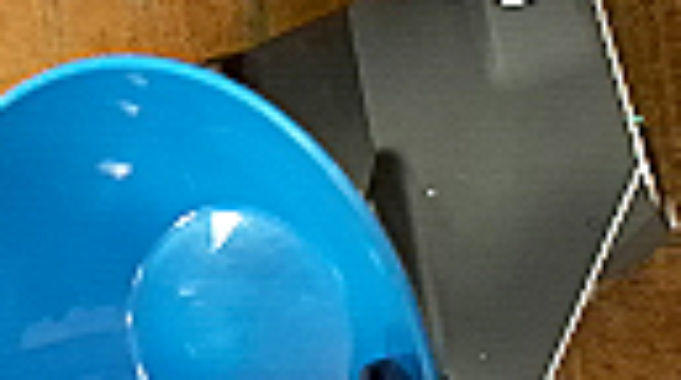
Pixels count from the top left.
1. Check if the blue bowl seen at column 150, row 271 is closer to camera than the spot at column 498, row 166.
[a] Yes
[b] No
a
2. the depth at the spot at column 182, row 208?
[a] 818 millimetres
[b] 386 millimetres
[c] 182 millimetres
c
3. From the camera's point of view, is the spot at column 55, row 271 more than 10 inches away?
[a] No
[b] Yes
a
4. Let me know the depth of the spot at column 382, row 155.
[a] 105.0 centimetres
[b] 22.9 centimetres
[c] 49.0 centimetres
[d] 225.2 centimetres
c
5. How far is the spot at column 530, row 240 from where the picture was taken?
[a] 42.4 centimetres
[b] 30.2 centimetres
a
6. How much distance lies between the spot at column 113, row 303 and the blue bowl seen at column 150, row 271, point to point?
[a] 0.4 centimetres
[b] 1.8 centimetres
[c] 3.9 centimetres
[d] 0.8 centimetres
b
